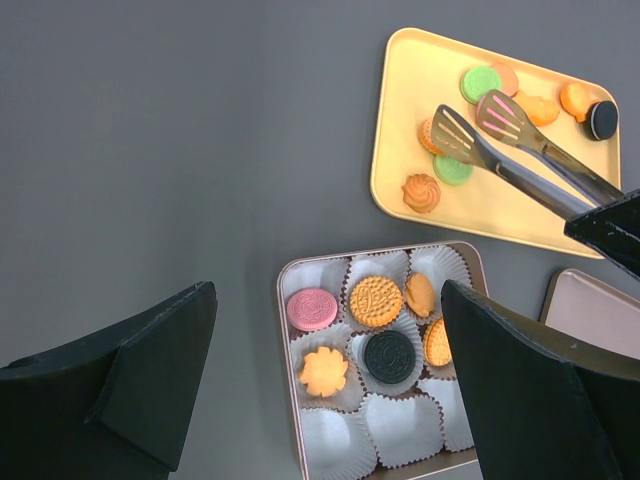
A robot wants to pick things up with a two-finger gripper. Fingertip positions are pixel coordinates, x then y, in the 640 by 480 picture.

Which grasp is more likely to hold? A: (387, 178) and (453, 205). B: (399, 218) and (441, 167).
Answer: A

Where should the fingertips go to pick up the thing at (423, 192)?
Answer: [[382, 180], [457, 206]]

